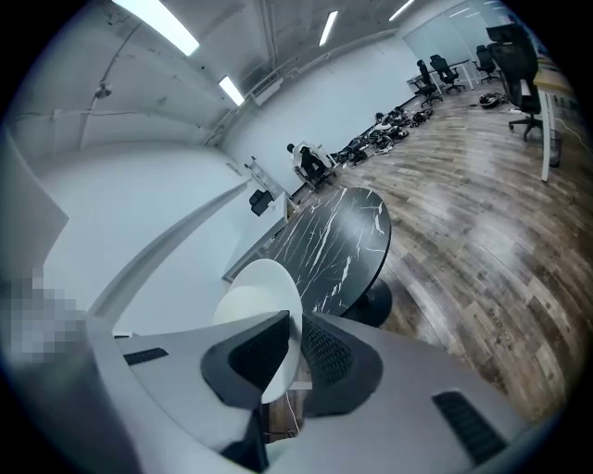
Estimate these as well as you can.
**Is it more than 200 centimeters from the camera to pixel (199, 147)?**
yes

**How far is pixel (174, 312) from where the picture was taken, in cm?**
Close to 83.3 centimeters.

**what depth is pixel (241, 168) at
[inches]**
Estimated at 152.8 inches.

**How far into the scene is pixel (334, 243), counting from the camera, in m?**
About 0.492 meters from the camera.

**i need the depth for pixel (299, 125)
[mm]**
Around 3468 millimeters.

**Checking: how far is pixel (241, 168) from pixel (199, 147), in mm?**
approx 1402 millimeters

